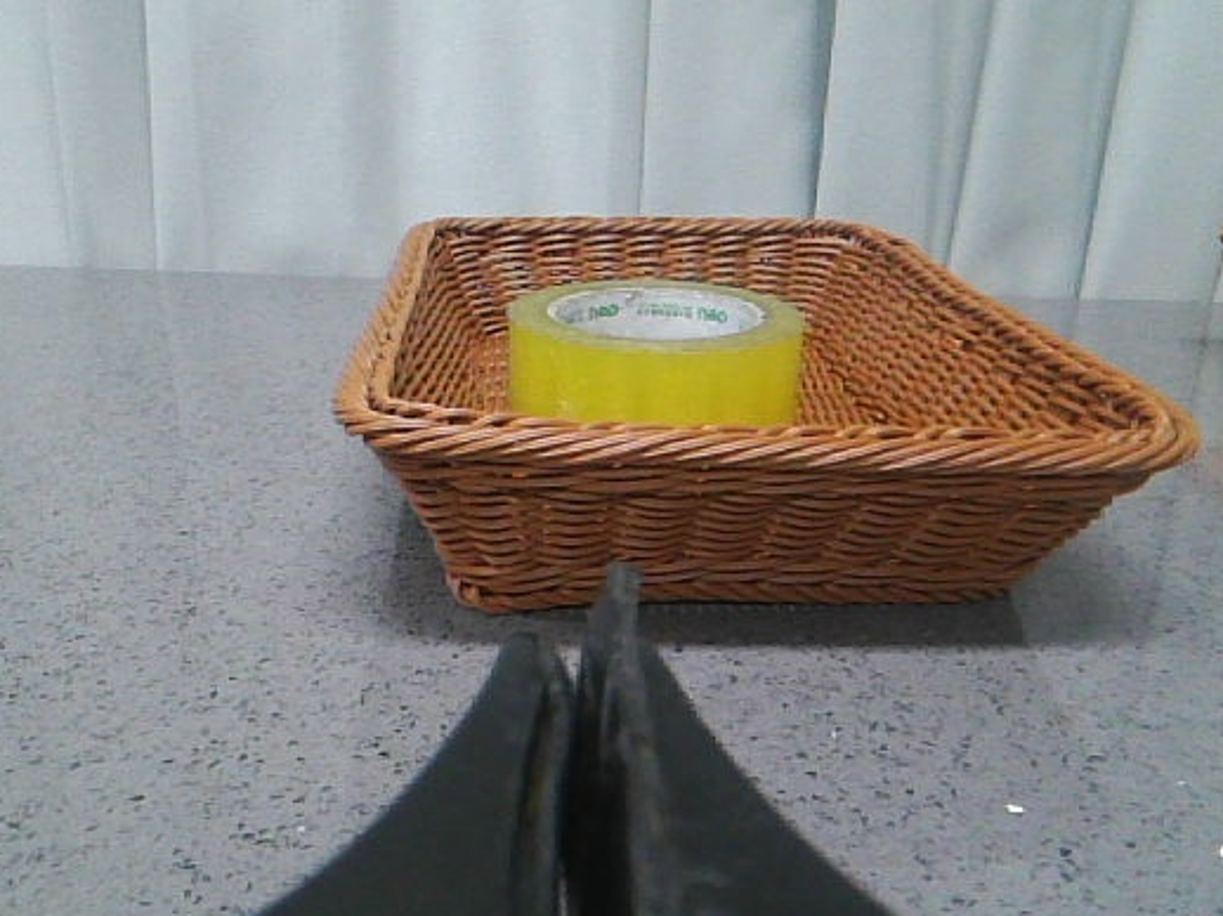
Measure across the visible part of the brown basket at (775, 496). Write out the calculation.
Real size ≈ 23.7 cm
Edges: (338, 415), (1188, 415)
Apparent size = 1188 - 338 = 850 px
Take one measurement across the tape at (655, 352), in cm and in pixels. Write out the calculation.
Real size ≈ 10.4 cm
Edges: (511, 354), (801, 354)
Apparent size = 801 - 511 = 290 px
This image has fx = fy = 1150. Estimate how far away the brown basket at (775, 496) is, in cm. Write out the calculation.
Depth = focal length · real size / apparent size = 1150 · 23.7 / 850 = 32.1 cm
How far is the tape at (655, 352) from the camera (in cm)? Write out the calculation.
Depth = focal length · real size / apparent size = 1150 · 10.4 / 290 = 41.2 cm
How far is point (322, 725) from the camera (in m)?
0.29
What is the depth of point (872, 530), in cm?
32.2
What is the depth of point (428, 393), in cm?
41.7
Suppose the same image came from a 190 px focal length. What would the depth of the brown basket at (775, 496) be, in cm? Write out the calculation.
Depth = focal length · real size / apparent size = 190 · 23.7 / 850 = 5.3 cm
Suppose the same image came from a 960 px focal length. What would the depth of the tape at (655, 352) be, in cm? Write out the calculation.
Depth = focal length · real size / apparent size = 960 · 10.4 / 290 = 34.4 cm
